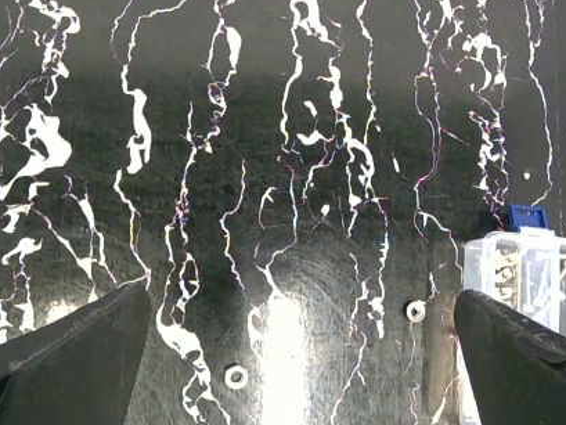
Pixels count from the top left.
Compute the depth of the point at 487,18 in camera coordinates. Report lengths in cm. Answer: roughly 39.5cm
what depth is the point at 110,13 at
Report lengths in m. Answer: roughly 0.342m
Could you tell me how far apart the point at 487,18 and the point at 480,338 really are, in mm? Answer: roughly 334mm
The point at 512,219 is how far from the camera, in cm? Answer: roughly 35.3cm
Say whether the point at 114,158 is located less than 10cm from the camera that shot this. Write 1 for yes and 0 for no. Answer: 0
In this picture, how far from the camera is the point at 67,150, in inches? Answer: roughly 12.8in
